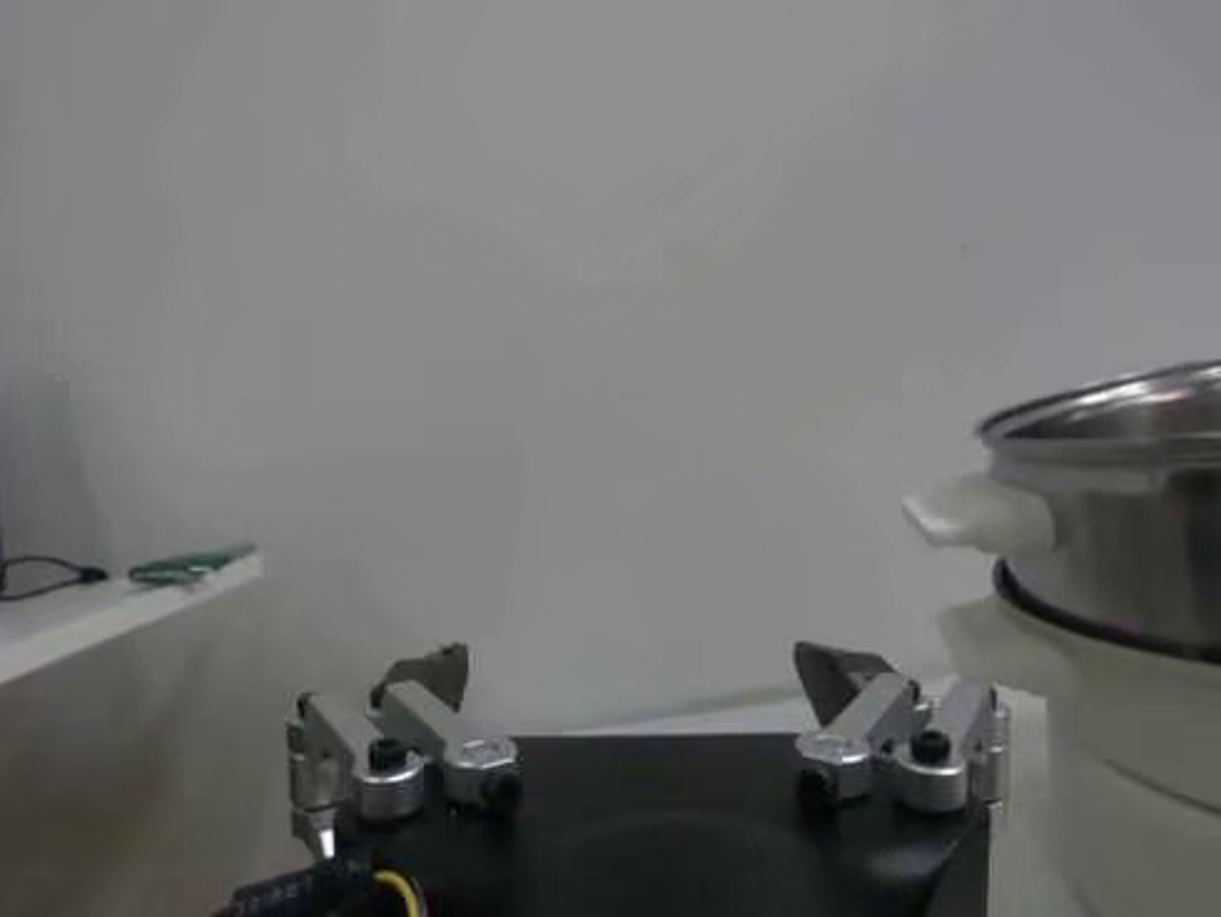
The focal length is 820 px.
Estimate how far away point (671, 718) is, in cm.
67.6
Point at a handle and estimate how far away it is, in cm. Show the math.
Location: (978, 514)
Opposite edges: (906, 500), (1053, 526)
Size in pixels = √((1053 − 906)² + (526 − 500)²) = 149 px
Real size ≈ 6.5 cm
Depth = focal length × real size ÷ size in pixels = 820 × 6.5 ÷ 149 = 35.8 cm
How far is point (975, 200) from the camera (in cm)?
61.0
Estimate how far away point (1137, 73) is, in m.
0.582
